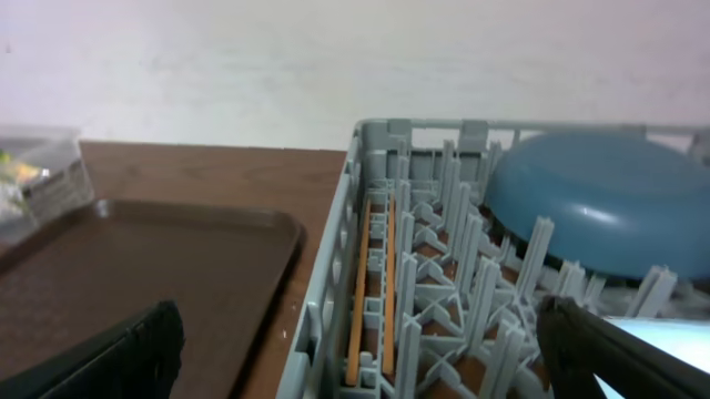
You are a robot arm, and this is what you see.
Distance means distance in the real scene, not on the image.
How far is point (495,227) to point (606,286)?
12.0 cm or so.

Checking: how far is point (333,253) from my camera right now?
23.7 cm from the camera.

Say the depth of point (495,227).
Around 39.6 cm.

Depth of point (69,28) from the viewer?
58.5 cm or so.

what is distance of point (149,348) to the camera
Somewhere near 8.2 cm.

